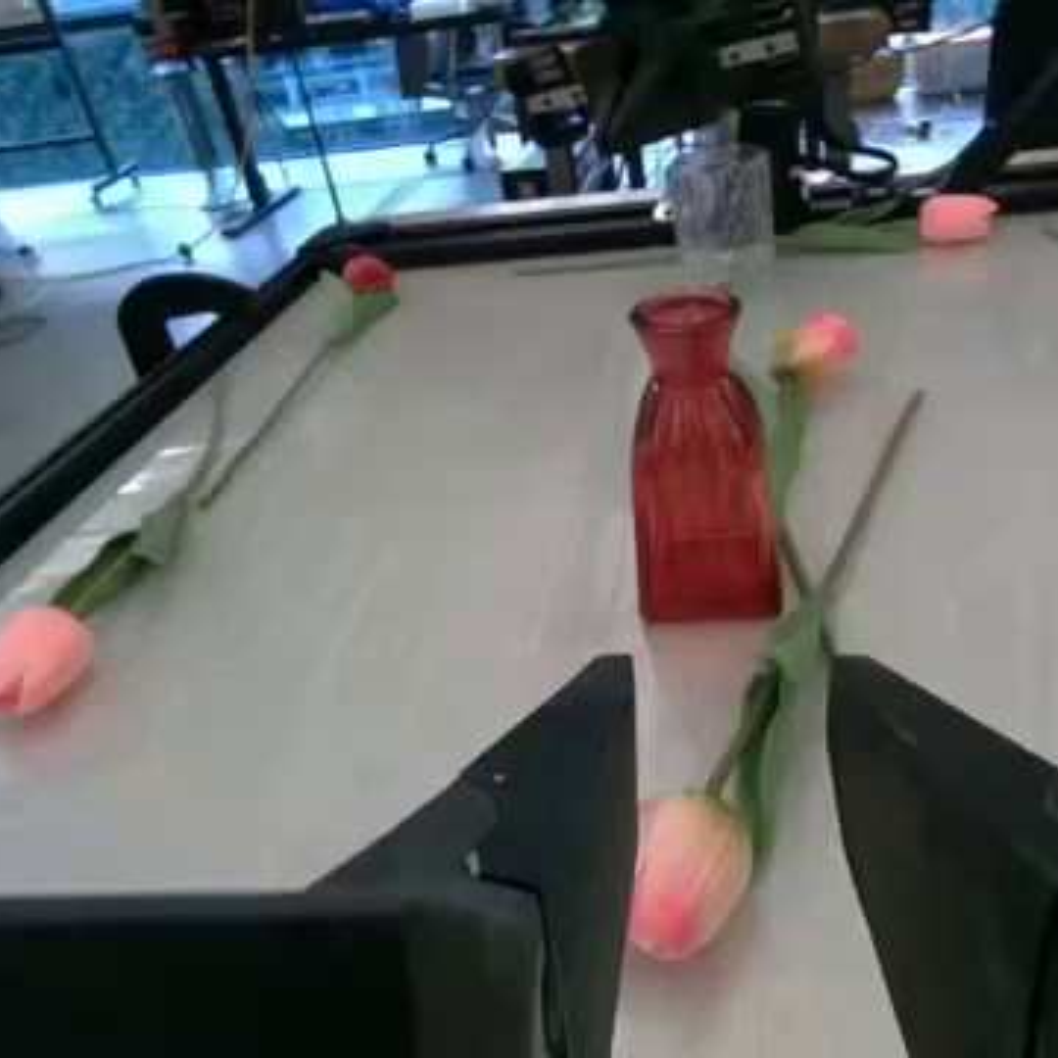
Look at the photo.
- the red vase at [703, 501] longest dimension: 11.5 cm.
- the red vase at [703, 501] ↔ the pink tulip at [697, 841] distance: 12.8 cm.
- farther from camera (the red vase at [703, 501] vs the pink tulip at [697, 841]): The red vase.
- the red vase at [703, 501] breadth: 4.4 cm.
